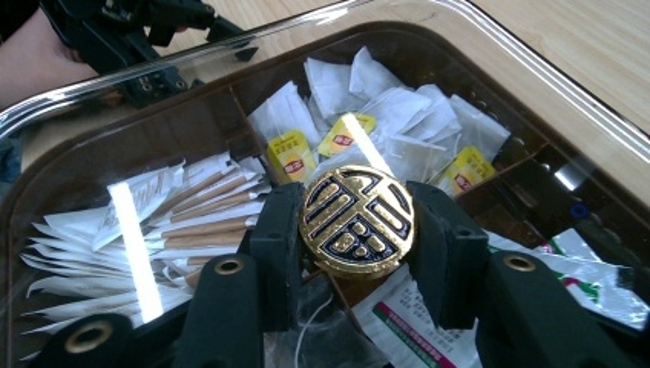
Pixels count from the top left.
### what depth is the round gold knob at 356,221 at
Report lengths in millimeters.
around 88mm

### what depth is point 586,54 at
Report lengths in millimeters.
around 274mm

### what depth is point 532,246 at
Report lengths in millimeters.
around 187mm

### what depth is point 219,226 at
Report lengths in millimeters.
around 165mm

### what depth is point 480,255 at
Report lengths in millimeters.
around 71mm

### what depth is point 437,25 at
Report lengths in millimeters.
around 308mm

